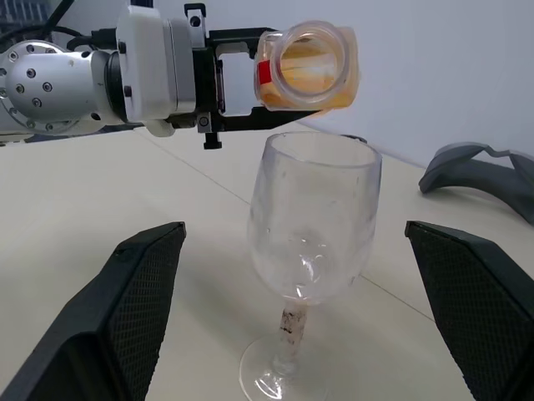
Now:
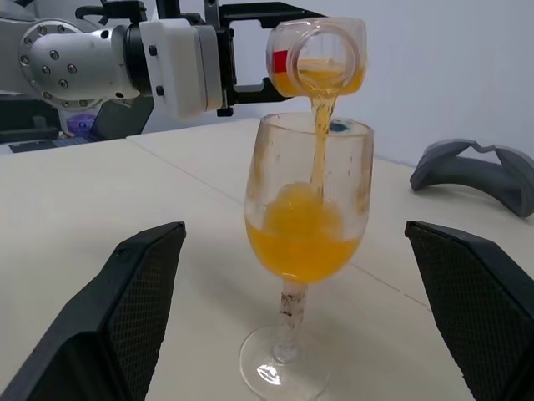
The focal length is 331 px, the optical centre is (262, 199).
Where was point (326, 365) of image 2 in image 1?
[326, 379]
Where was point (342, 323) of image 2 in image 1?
[344, 335]
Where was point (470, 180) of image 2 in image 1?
[482, 185]
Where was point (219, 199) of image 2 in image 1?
[225, 198]
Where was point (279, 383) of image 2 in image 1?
[278, 396]
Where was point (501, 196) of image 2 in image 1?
[514, 202]
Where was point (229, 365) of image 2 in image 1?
[228, 376]
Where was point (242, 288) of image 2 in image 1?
[244, 295]
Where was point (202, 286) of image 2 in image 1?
[204, 292]
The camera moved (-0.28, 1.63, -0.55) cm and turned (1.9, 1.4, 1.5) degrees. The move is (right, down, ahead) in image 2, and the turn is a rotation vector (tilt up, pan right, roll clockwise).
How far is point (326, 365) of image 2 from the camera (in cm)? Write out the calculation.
In image 1: (326, 379)
Lens distortion: small
Without the rotation = (326, 379) rotated by (-1.9, -1.4, -1.5) degrees = (324, 391)
Parallax in y = 391 - 365 = 26 px
Pixels from centre = 391 - 199 = 192 px
Depth = (focal length × move down - pixels from centre × move ahead) / parallax = (331 × 1.63 - 192 × (-0.55)) / 26 = (539.53 - (-105.6)) / 26 = 645.13 / 26 = 24.8 cm
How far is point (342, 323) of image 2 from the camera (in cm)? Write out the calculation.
In image 1: (344, 335)
Lens distortion: small
Without the rotation = (344, 335) rotated by (-1.9, -1.4, -1.5) degrees = (340, 345)
Parallax in y = 345 - 323 = 22 px
Pixels from centre = 345 - 199 = 146 px
Depth = (focal length × move down - pixels from centre × move ahead) / parallax = (331 × 1.63 - 146 × (-0.55)) / 22 = (539.53 - (-80.3)) / 22 = 619.83 / 22 = 28.2 cm
